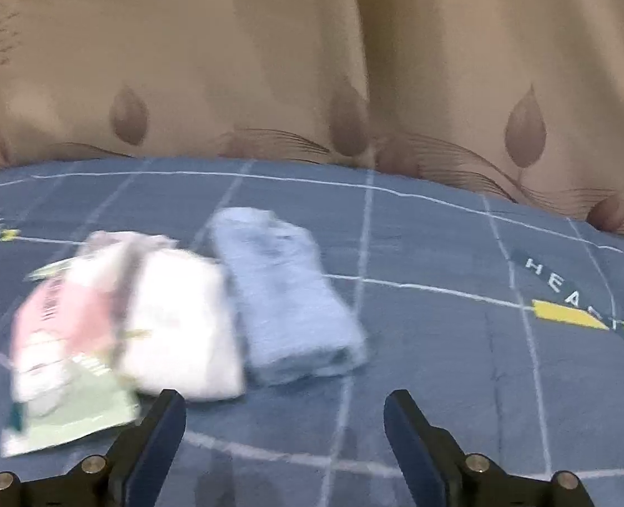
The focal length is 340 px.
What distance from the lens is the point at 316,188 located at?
315mm

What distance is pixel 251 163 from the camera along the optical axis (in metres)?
0.35

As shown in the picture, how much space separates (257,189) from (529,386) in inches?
10.68

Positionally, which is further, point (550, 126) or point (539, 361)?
point (550, 126)

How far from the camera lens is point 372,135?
1.077ft

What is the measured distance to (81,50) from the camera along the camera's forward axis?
0.941ft

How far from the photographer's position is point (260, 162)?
355 millimetres

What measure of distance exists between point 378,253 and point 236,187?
5.88 inches

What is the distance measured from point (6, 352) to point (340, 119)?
0.34 meters

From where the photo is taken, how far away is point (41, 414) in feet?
0.38

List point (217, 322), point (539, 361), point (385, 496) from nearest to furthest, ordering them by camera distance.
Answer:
point (385, 496) → point (217, 322) → point (539, 361)

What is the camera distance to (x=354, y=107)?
29.4cm

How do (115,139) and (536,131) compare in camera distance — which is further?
(115,139)

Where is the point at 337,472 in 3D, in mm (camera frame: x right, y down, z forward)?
(13, 96, 128)

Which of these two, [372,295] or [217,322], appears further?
[372,295]

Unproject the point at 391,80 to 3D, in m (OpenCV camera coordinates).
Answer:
(0.076, -0.165, 0.287)

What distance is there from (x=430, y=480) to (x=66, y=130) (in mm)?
515

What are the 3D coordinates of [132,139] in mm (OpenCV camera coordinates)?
(-219, -151, 371)

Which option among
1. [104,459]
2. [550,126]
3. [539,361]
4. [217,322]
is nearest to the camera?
[104,459]

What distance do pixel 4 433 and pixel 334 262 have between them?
0.24 meters

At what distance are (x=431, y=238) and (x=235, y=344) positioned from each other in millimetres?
182

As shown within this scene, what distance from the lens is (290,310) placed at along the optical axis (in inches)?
6.20

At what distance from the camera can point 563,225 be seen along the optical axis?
0.31 metres
